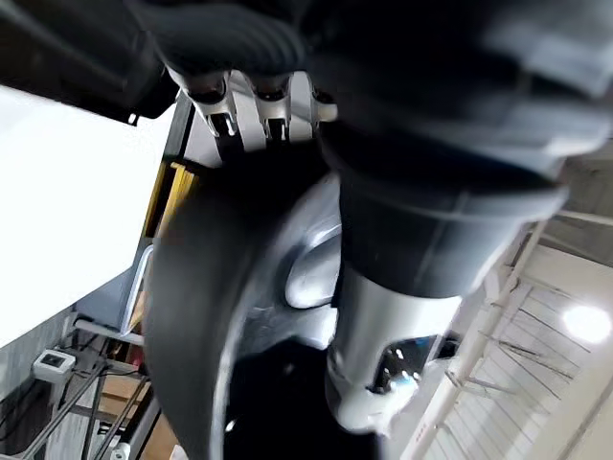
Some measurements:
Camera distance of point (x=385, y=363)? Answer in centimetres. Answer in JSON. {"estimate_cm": 13.5}
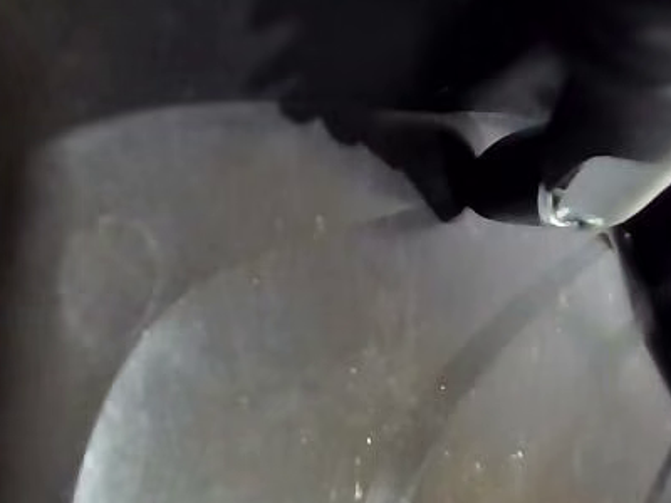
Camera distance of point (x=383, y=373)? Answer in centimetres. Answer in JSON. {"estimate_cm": 9.7}
